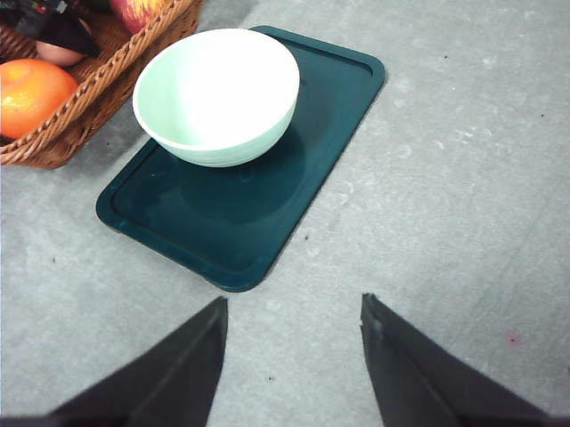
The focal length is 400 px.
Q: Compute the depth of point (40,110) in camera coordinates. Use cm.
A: 33.0 cm.
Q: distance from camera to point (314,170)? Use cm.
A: 34.1 cm.
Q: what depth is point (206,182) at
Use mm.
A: 348 mm.
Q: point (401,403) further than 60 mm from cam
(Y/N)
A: Y.
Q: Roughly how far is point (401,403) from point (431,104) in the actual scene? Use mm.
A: 334 mm.
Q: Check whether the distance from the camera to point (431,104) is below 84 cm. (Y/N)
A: Y.
